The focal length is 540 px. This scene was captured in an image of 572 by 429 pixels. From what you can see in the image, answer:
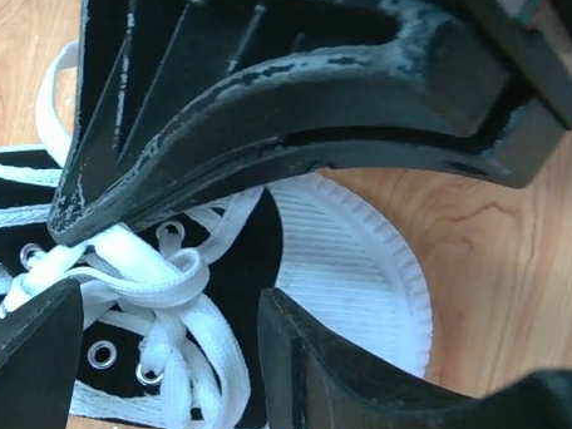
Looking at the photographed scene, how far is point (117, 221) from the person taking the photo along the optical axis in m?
0.133

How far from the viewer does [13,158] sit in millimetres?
156

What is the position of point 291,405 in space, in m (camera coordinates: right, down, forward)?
(0.001, 0.031, 0.088)

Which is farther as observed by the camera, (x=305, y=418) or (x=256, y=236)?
(x=256, y=236)

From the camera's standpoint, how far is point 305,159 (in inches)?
4.51

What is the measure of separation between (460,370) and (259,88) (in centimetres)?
15.2

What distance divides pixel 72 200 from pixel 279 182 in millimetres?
61

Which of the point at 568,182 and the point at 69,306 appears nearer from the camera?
the point at 69,306

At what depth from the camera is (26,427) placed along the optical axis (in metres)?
0.086

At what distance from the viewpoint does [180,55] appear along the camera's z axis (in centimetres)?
11.3

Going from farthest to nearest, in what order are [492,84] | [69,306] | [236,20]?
1. [69,306]
2. [236,20]
3. [492,84]

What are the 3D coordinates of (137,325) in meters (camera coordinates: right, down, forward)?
(-0.042, 0.032, 0.148)

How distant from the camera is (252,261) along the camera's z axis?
0.525 ft

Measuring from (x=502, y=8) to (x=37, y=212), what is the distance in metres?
0.129

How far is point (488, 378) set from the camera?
0.200 metres

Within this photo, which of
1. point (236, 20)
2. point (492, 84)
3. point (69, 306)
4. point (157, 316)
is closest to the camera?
point (492, 84)

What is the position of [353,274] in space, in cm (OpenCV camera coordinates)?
(1.9, 1.7, 16.0)

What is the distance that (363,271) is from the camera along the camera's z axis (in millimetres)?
160

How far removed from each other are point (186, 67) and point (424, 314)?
101 mm

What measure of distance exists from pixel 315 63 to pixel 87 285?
9.3 cm

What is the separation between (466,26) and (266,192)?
0.328 feet

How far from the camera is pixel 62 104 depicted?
0.196 metres

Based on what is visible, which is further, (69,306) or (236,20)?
(69,306)
